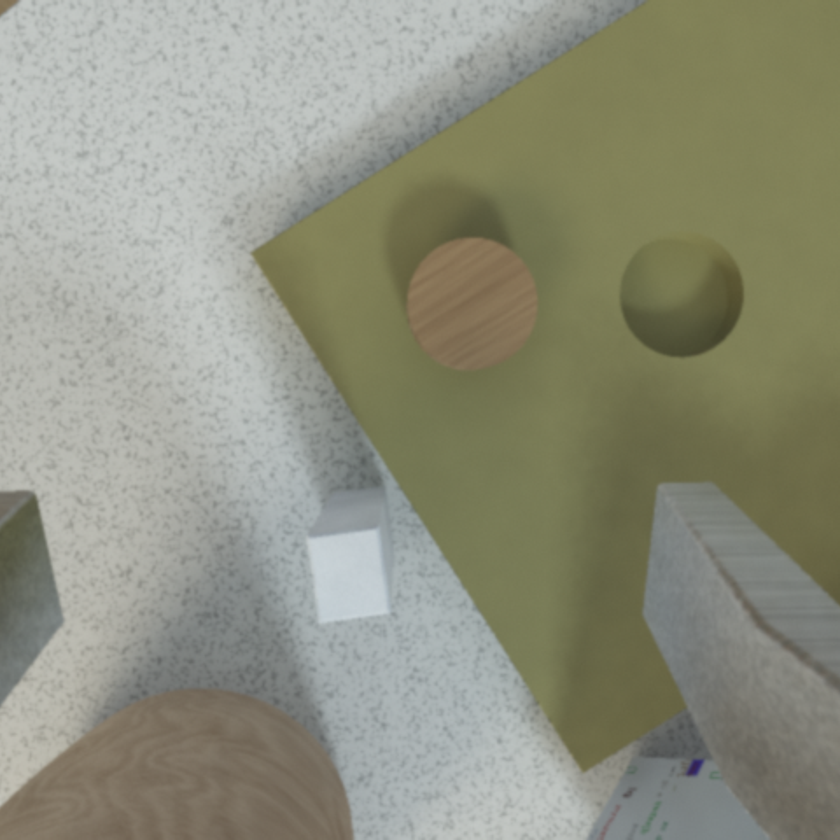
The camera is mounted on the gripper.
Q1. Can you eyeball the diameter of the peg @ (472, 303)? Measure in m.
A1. roughly 0.042 m

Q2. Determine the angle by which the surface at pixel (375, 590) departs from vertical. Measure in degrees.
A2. roughly 89°

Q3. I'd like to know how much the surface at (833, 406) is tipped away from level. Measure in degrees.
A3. roughly 0°

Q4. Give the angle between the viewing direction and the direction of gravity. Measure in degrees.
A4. roughly 3°

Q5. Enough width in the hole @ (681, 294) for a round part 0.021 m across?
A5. yes

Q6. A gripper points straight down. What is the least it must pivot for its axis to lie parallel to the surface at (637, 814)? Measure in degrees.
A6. roughly 0°

